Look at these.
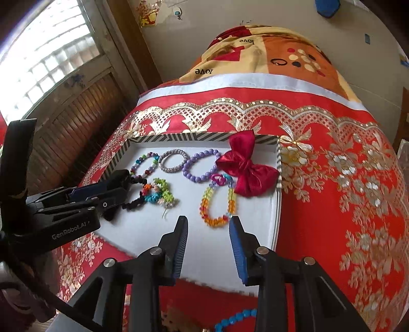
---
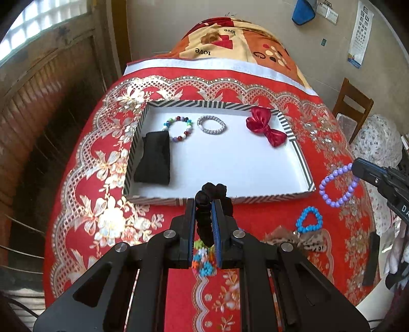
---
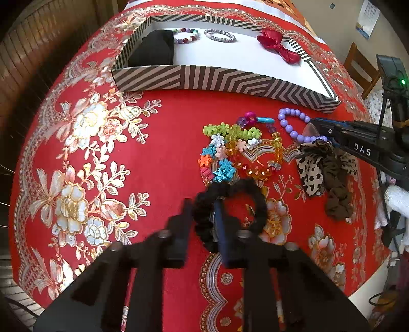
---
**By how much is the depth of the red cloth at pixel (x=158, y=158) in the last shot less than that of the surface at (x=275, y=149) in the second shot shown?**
18.3 cm

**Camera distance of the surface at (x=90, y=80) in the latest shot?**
16.8 cm

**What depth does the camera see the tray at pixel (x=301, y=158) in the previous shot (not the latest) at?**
27.9 cm

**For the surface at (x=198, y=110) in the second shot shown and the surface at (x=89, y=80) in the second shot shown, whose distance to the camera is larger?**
the surface at (x=89, y=80) in the second shot shown

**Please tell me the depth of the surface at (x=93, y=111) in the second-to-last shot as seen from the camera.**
34.2 cm

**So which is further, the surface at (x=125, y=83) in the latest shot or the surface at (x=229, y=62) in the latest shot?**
the surface at (x=229, y=62) in the latest shot

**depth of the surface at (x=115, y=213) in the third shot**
11.9 cm

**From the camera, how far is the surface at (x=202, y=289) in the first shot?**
16.0 cm

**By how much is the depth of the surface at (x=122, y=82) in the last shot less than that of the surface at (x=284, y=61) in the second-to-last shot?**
33.7 cm

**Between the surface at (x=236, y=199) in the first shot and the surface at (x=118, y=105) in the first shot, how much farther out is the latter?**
34.7 cm

